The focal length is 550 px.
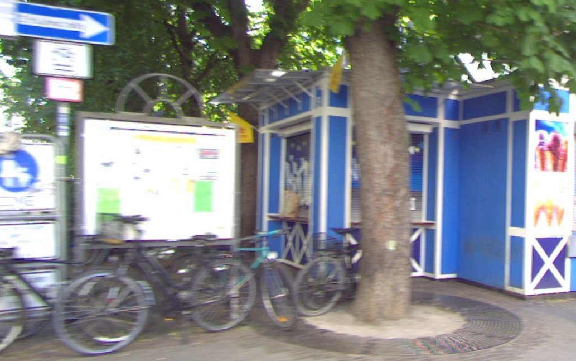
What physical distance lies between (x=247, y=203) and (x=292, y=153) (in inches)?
90.7

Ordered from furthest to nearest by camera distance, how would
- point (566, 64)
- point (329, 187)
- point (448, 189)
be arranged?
point (448, 189) > point (329, 187) > point (566, 64)

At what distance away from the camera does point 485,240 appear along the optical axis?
7.80 meters

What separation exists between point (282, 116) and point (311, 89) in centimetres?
191

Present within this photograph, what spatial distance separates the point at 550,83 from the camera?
648cm

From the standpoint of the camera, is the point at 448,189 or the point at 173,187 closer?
the point at 173,187

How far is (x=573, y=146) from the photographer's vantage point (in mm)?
7318

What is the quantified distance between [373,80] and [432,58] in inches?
37.6

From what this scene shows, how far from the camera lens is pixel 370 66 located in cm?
594

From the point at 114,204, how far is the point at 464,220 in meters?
5.18

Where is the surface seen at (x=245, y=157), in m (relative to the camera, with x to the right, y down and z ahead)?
(-0.86, -0.47, 11.90)

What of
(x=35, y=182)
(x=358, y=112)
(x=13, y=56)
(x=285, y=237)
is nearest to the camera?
(x=35, y=182)

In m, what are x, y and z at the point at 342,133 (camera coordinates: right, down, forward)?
(0.80, -0.65, 7.91)

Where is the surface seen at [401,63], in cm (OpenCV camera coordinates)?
(131, -129, 626)

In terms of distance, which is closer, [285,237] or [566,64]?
[566,64]

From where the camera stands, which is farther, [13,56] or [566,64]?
[13,56]

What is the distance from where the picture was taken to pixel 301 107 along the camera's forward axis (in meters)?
8.52

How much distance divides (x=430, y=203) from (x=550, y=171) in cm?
202

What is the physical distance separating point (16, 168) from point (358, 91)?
10.9ft

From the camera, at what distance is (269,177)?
34.3 ft

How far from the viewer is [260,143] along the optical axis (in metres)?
10.5

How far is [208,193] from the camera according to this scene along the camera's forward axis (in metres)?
5.74

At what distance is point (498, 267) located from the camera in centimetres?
746
